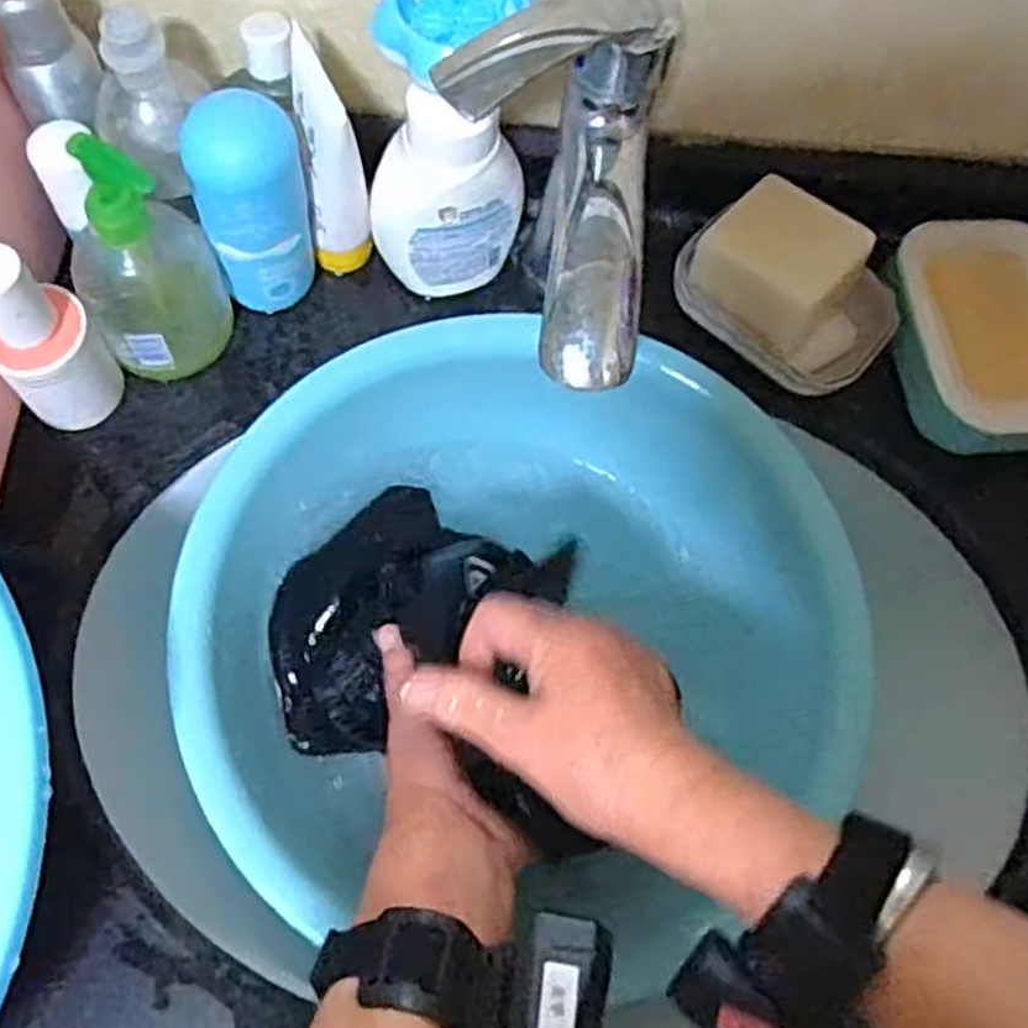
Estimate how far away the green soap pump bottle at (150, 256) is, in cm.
45.8
